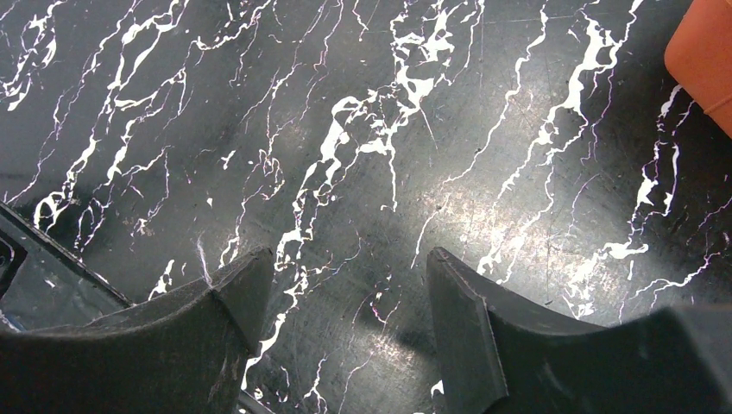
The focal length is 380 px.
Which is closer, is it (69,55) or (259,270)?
(259,270)

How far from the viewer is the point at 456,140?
24.9cm

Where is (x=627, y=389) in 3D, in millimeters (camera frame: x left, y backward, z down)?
(-30, -43, 21)

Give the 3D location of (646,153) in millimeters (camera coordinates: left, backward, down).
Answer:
(-168, -222, -34)

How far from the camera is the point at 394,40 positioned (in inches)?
10.64

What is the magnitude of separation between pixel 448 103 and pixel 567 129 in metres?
0.077

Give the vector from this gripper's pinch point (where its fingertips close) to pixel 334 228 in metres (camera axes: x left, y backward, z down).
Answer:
(0.014, -0.108, -0.005)

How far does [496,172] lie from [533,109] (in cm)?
4.8

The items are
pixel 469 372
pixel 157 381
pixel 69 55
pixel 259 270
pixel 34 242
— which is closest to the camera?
pixel 157 381

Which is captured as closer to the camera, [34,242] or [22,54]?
[34,242]

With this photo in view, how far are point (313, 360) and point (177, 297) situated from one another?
6.80 inches

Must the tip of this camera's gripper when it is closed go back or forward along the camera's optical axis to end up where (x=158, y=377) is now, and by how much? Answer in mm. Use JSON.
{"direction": "back", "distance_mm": 82}

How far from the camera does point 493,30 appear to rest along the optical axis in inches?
10.06

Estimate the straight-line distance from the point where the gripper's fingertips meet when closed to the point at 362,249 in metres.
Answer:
0.102

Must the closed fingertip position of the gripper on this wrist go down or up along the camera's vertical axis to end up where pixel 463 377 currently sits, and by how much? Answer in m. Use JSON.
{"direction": "down", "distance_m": 0.026}

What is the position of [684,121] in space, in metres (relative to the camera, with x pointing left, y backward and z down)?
(-0.189, -0.221, -0.054)

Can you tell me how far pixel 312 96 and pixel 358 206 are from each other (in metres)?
0.091

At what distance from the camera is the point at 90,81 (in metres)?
0.328

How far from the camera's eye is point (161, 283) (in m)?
0.280

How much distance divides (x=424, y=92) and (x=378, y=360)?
7.13 inches

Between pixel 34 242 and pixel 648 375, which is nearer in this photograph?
pixel 648 375

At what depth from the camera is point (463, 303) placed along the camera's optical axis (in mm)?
96

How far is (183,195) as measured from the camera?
0.288 m

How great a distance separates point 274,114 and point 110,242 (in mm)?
168

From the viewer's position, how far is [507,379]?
68 mm

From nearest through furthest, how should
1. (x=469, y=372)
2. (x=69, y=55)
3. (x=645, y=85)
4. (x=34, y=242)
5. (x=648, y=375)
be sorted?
(x=648, y=375), (x=469, y=372), (x=645, y=85), (x=34, y=242), (x=69, y=55)

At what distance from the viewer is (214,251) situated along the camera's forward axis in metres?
0.275
